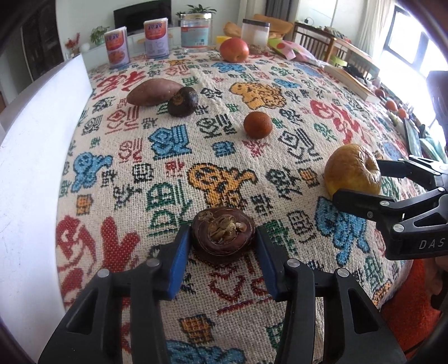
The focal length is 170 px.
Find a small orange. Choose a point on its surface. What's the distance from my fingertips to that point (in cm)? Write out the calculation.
Where the fingertips would meet: at (221, 230), depth: about 13.1 cm
Small orange: at (258, 125), depth: about 17.1 cm
Ahead = object depth - fingertip depth = 17.1 - 13.1 = 4.0 cm
Right of the fingertips: about 3.8 cm
Down from the fingertips: about -9.7 cm
Total distance = sqrt(ahead^2 + right^2 + down^2) = sqrt(4.0^2 + 3.8^2 + (-9.7)^2) = 11.2 cm
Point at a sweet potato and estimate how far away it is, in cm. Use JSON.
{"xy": [154, 92], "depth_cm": 19.3}
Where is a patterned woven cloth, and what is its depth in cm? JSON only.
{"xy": [139, 156], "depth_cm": 16.3}
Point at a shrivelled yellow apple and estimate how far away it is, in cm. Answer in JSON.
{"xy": [352, 169], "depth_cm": 11.8}
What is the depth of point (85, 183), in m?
0.14
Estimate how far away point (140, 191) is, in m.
0.14
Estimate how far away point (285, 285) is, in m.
0.06
